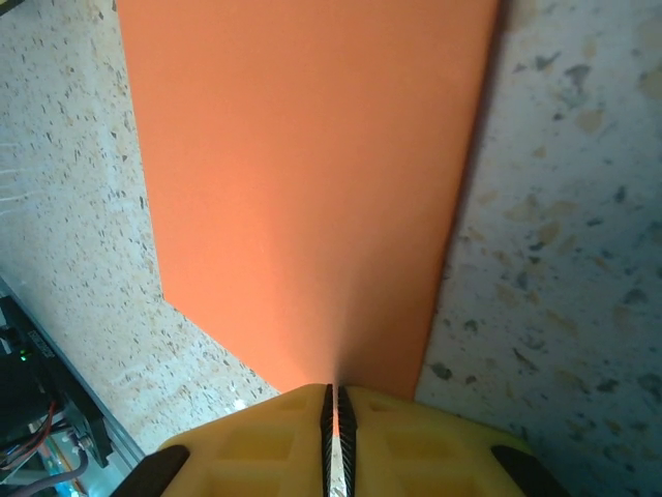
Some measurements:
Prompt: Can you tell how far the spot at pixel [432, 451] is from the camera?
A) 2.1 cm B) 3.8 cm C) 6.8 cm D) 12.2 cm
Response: C)

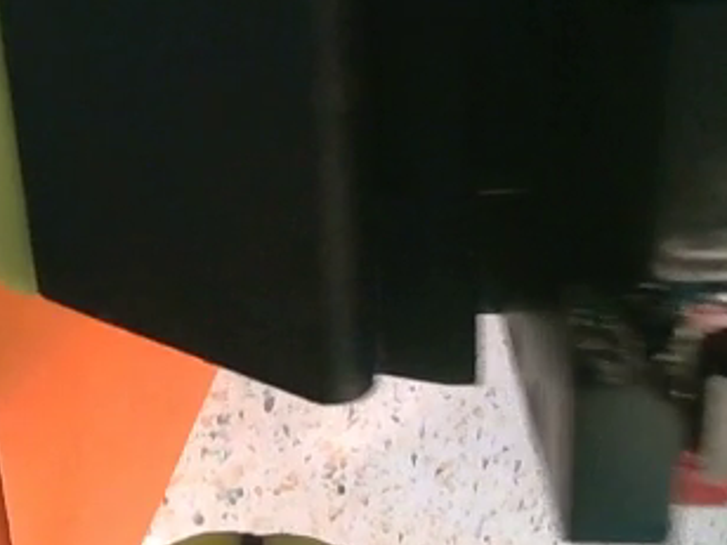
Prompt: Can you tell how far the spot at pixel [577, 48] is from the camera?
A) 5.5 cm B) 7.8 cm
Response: B)

